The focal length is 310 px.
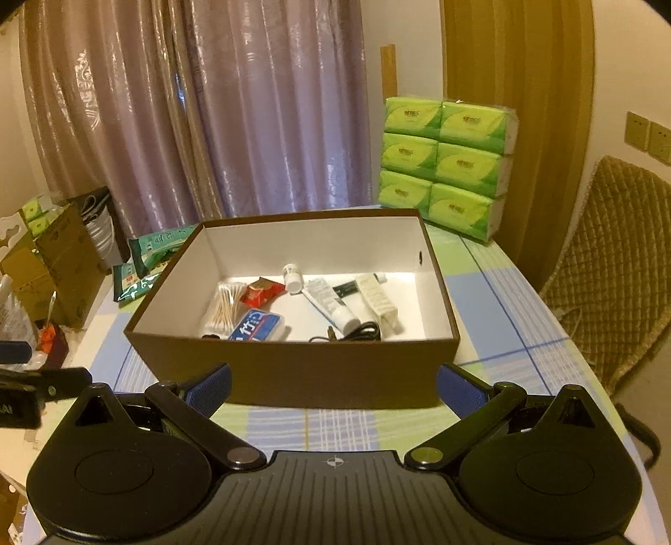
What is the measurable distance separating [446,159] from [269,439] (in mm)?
551

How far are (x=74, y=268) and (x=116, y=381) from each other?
966 millimetres

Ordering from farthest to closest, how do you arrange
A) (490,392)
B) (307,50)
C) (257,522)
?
1. (307,50)
2. (490,392)
3. (257,522)

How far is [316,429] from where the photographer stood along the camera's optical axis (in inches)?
12.61

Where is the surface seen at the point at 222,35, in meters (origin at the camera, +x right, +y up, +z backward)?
(-0.498, 1.131, -0.977)

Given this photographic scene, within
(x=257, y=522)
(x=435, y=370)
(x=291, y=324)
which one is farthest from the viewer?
(x=291, y=324)

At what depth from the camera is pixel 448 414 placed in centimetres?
31.6

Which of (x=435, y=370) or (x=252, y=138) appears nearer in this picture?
(x=435, y=370)

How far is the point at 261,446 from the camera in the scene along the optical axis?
1.008 feet

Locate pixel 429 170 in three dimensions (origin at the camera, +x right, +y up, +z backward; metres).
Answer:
(0.187, 0.237, -0.569)

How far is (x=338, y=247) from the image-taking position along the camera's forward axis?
19.07 inches

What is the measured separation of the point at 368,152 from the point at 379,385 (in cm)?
137.6

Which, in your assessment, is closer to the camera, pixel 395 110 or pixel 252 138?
pixel 395 110

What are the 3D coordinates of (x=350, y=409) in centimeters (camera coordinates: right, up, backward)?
(1.8, -13.4, -33.8)

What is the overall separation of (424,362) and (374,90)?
120.7 cm

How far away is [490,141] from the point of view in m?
0.459

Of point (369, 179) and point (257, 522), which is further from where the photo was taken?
point (369, 179)

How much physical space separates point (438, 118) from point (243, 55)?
3.558 feet

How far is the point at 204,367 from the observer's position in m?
0.302

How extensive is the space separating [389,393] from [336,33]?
1.413m

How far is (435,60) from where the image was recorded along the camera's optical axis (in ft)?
1.775

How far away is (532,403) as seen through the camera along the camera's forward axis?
0.078m

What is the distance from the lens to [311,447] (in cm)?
30.3
